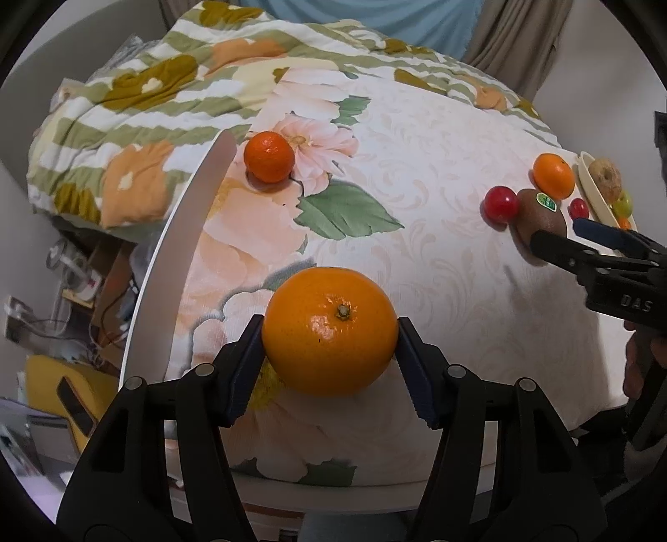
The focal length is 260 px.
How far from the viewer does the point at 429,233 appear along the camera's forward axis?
16.8cm

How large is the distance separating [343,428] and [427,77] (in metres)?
0.953

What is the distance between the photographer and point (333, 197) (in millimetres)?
172

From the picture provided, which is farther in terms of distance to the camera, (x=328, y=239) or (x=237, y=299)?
(x=328, y=239)

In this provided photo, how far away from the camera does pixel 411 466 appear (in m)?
0.093

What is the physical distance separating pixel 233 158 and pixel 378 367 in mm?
163

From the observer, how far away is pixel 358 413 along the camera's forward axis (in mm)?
113

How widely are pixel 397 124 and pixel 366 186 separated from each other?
9.7 centimetres

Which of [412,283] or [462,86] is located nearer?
[412,283]

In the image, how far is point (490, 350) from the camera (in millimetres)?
135

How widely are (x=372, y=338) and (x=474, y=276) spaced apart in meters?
0.109

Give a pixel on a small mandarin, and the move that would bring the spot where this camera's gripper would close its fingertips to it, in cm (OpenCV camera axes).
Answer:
(269,156), offset (-3.9, -9.7, 2.1)

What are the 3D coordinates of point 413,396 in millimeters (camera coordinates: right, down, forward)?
(29, 50, 78)

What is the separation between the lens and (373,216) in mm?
169

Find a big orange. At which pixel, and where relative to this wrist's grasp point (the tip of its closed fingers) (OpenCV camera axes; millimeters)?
(329, 329), offset (-1, -9, -45)

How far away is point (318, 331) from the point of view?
85 millimetres

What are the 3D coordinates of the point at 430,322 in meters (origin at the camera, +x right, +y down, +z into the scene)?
(0.058, 0.039, 0.140)

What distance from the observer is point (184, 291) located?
12.9cm

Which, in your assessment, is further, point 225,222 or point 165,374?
point 225,222
